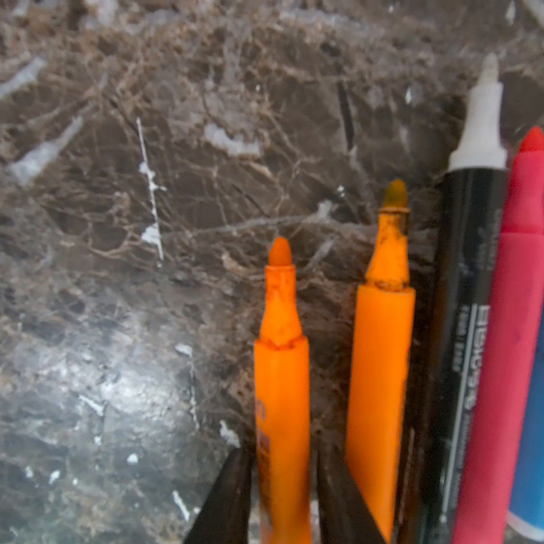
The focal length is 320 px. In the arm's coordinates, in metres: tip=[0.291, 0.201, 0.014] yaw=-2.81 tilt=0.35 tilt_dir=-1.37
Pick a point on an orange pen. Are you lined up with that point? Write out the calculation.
Orange pen: at (280, 348)
Going straight down, the gripper lands at: (284, 465)
Error right in the picture ~ -0.003 m
Error up in the picture ~ 0.038 m
Picture right, in the arm's axes = (cos(yaw), sin(yaw)) = (cos(-2.81), sin(-2.81)) = (-0.946, -0.326)
Picture up, in the arm's axes = (-sin(yaw), cos(yaw)) = (0.326, -0.946)
Move = error right * picture right + error up * picture up = -0.003 * (-0.946, -0.326) + 0.038 * (0.326, -0.946) = (0.015, -0.035) m
Goal = tip + move = (0.291, 0.201) + (0.015, -0.035) = (0.306, 0.166) m
Distance to move = sqrt(0.015**2 + (-0.035)**2) = 0.038 m
Lined up (within 0.02 m)? 0.038 >= 0.02, so no
